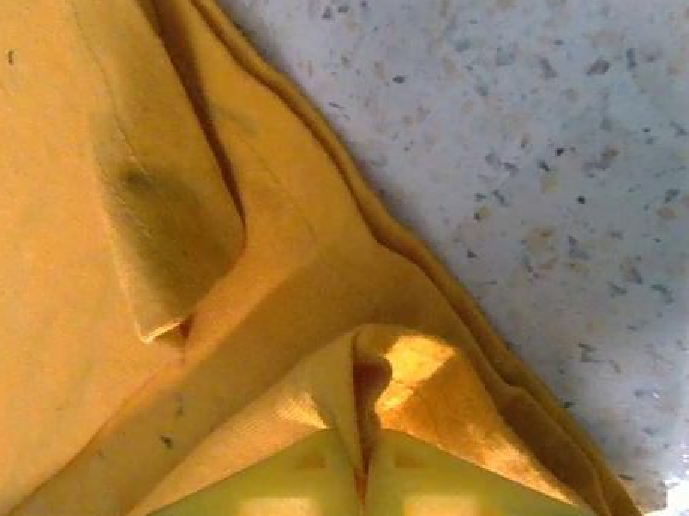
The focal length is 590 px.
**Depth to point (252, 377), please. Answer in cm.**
Roughly 13 centimetres from the viewpoint.

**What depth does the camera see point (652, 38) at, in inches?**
3 inches or so.

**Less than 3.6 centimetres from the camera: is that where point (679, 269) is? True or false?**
False.

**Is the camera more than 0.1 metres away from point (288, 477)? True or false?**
False.

